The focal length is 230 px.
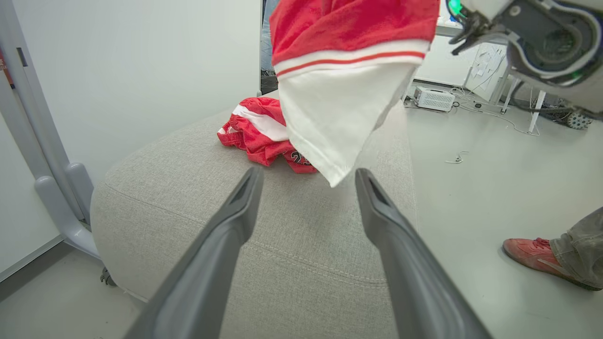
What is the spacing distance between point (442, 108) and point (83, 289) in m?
2.736

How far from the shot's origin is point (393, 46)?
157 mm

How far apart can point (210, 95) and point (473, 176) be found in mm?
1327

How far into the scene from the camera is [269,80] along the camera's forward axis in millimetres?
1388

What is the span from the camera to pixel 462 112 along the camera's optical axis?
91.72 inches

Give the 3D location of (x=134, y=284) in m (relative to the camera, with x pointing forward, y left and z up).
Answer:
(0.373, 0.280, -0.203)

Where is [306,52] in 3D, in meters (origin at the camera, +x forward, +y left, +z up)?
(0.205, -0.004, 0.098)

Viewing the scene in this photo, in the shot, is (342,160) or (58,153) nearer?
(342,160)

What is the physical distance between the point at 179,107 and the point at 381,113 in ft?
2.661

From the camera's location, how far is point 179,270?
0.059m

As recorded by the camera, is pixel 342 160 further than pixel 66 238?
No

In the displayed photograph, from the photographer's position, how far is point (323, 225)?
0.974 feet

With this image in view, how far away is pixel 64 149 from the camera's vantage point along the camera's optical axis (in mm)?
505

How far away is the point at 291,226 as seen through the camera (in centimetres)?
29.5

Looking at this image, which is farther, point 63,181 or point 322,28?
point 63,181

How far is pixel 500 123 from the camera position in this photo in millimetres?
2100

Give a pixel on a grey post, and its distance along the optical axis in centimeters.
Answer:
[51, 188], 48.6 centimeters

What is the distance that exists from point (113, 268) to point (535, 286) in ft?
3.411
